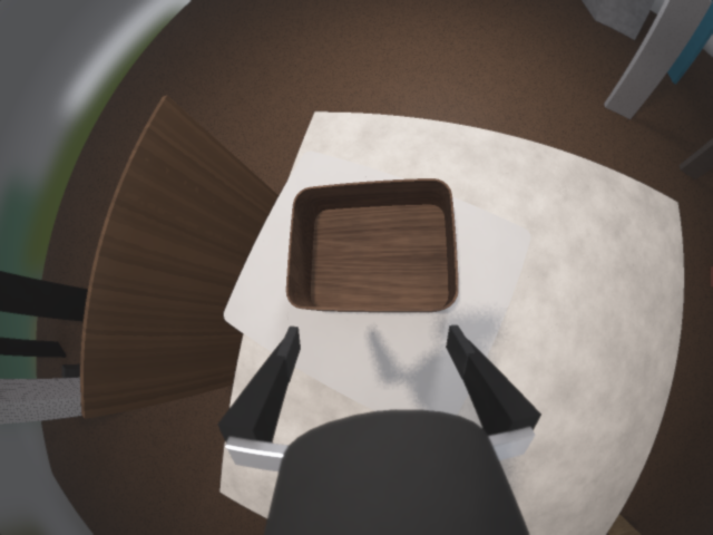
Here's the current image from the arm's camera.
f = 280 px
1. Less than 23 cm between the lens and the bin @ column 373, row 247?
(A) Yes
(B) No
B
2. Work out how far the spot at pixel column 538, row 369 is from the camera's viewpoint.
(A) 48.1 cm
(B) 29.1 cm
B
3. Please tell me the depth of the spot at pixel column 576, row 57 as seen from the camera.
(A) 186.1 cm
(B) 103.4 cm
B
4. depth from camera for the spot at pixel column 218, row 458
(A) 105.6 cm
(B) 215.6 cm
A
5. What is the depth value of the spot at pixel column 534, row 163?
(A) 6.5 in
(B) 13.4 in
B
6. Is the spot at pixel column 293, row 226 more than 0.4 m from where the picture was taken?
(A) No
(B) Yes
A
